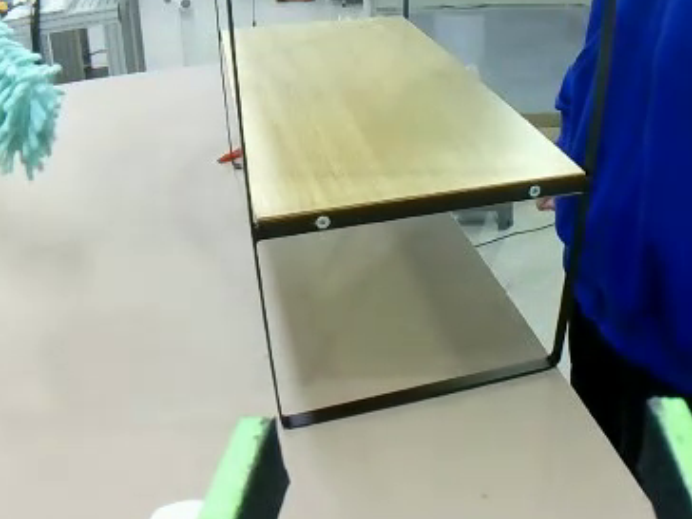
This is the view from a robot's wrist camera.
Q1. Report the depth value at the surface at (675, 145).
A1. Maybe 466 mm.

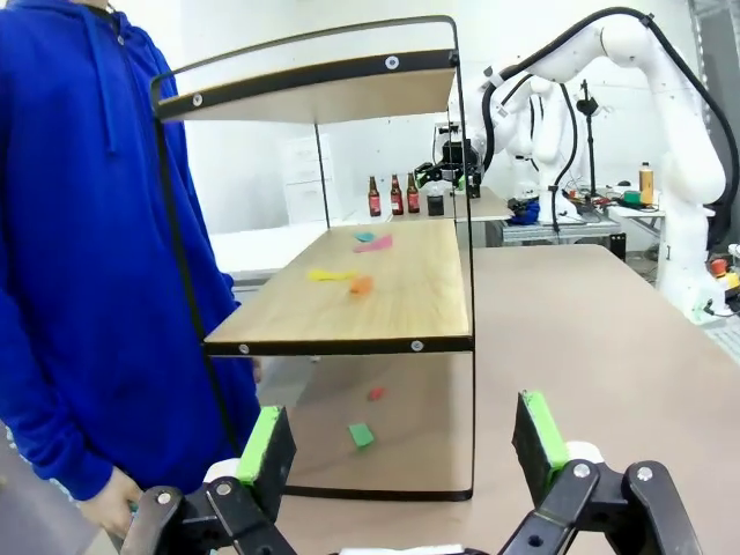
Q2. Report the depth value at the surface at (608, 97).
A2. Maybe 2799 mm.

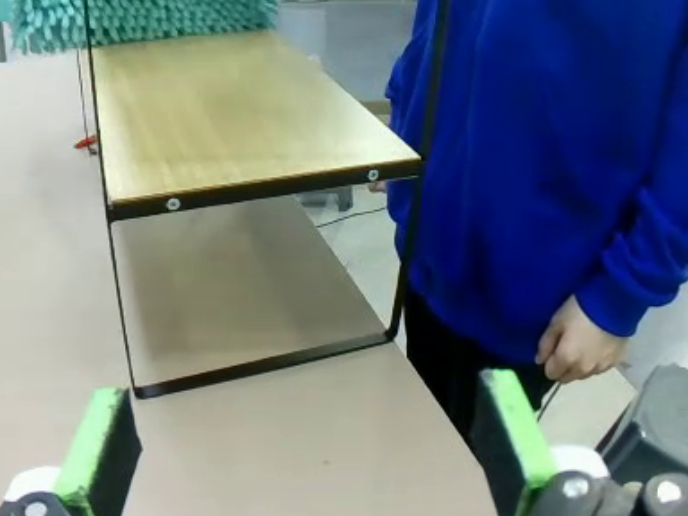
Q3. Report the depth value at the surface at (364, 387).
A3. Maybe 468 mm.

